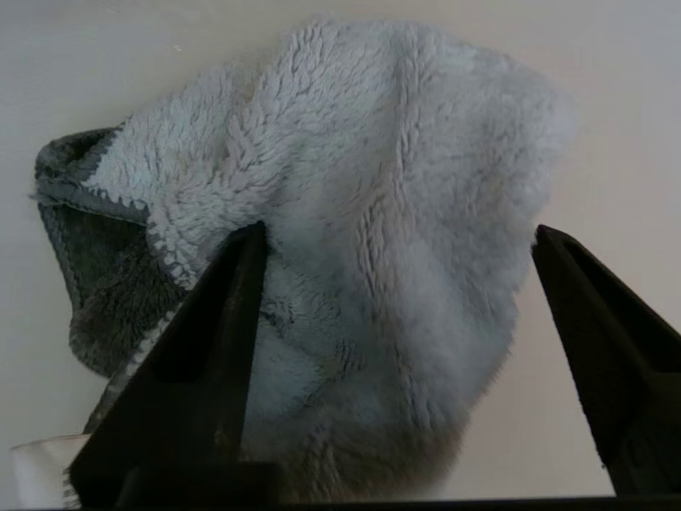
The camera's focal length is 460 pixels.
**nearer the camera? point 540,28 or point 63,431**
point 63,431

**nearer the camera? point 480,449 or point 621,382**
point 621,382

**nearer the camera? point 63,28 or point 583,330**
point 583,330

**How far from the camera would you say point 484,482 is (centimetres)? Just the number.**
16

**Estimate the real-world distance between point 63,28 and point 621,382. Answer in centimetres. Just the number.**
16

